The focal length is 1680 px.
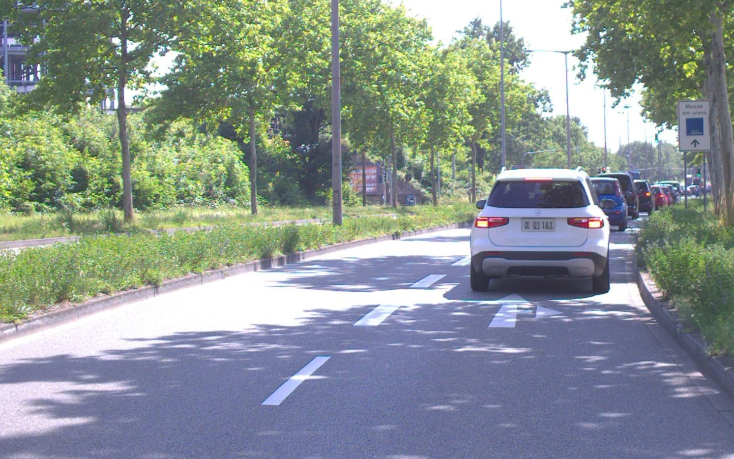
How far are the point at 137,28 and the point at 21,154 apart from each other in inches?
698

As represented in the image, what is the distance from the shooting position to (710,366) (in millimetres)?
13742

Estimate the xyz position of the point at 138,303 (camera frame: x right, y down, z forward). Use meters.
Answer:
(-2.63, 0.85, 19.53)

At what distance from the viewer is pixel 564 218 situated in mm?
21136

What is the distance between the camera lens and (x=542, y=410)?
11.2 meters

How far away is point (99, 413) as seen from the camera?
36.4 ft

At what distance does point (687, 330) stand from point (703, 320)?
0.26 metres

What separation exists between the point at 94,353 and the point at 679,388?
5.21 meters

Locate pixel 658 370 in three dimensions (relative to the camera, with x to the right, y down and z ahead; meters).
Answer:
(2.37, 1.14, 13.67)

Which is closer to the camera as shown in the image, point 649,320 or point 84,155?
point 649,320

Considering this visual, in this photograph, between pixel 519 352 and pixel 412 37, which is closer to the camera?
pixel 519 352

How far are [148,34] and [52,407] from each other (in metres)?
40.5

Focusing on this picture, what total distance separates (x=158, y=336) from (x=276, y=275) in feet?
32.5

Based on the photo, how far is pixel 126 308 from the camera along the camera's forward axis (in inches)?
744

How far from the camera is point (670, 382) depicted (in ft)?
42.2

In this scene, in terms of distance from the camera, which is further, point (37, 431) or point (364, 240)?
point (364, 240)

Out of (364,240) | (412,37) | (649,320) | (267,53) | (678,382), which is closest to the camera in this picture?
(678,382)

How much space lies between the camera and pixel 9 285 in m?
16.5

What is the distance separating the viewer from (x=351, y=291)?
75.2ft

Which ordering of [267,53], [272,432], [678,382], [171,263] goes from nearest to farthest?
[272,432]
[678,382]
[171,263]
[267,53]

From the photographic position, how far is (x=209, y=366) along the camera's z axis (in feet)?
45.7

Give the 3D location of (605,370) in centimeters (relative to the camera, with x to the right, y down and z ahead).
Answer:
(194, 114, 1372)

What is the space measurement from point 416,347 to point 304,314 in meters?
3.59
